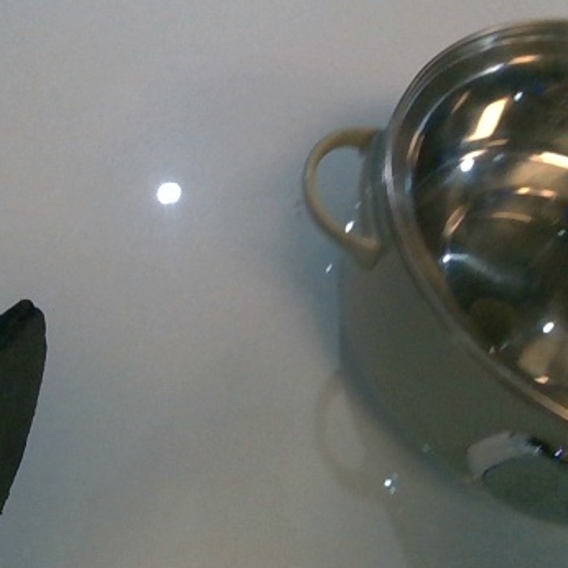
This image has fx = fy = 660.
What planar nudge makes the fingers point straight at the pot at column 451, row 364? Reply in plain English.
Translate 76 millimetres right and 133 millimetres down.
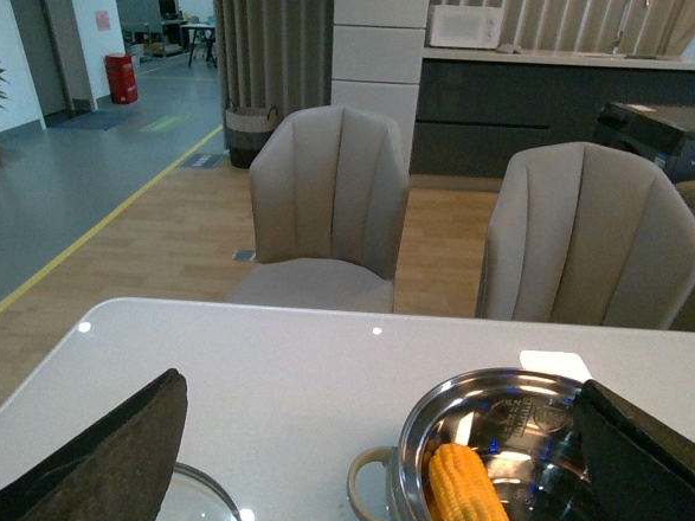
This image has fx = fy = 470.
What planar nudge makes the fingers point straight at the corn at column 473, row 510? Reply in plain English.
Translate 92 millimetres right and 242 millimetres down.
